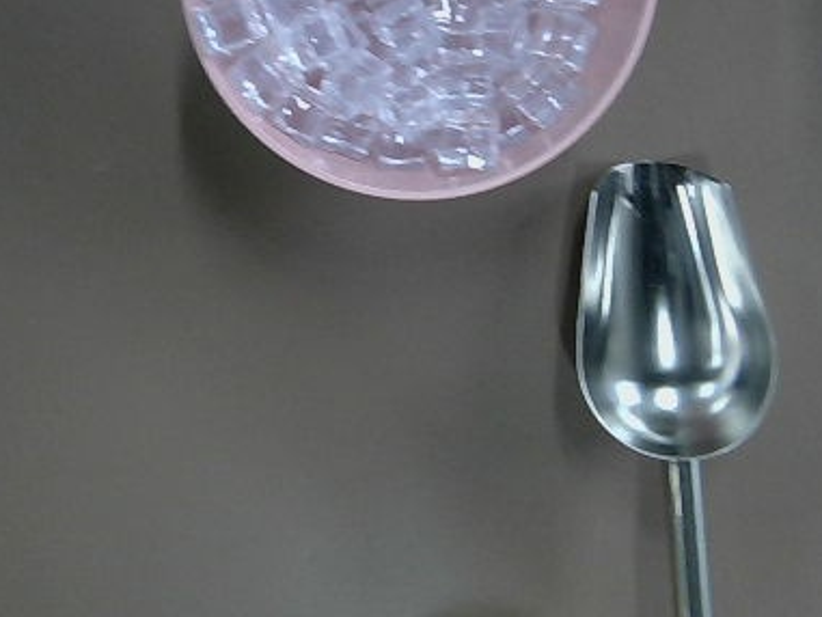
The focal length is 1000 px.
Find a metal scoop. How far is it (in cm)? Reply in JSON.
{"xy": [674, 333], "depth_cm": 49.4}
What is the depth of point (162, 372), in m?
0.514
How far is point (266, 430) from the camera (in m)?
0.519
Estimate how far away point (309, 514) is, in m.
0.524
